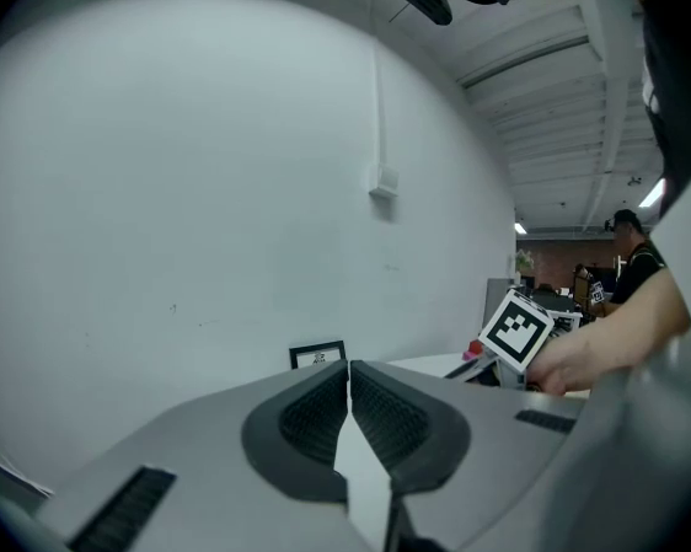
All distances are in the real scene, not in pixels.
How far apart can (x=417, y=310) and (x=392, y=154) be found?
1.897 feet

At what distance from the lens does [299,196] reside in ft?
1.391

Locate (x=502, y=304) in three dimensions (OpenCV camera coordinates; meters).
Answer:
(0.185, 0.034, 0.182)

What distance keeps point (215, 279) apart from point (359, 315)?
385 millimetres

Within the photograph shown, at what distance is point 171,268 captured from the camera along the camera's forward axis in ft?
0.964

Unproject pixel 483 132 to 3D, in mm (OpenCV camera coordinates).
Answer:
(1182, -1213, 1118)

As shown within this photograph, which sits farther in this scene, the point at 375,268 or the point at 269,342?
the point at 375,268

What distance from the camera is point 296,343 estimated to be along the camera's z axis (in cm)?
44.4

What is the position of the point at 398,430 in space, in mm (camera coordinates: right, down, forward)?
(23, 66, 64)

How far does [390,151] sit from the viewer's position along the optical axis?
56.4 centimetres

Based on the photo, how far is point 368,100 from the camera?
0.501 meters

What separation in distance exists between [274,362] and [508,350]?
0.453 meters

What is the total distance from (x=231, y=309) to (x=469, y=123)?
1.728 metres

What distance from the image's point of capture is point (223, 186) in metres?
0.333

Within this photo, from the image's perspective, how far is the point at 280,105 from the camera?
36.6 cm

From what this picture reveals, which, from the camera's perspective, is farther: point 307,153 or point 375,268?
point 375,268

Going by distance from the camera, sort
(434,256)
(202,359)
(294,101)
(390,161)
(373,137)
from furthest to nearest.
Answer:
1. (434,256)
2. (390,161)
3. (373,137)
4. (294,101)
5. (202,359)

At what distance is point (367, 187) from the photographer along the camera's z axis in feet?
1.716

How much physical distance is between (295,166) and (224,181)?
173mm

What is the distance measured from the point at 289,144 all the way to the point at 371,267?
406 millimetres

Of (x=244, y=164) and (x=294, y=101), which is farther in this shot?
(x=294, y=101)

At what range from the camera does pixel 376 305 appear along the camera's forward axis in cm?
57.0

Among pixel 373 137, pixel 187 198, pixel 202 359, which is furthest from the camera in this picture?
pixel 373 137
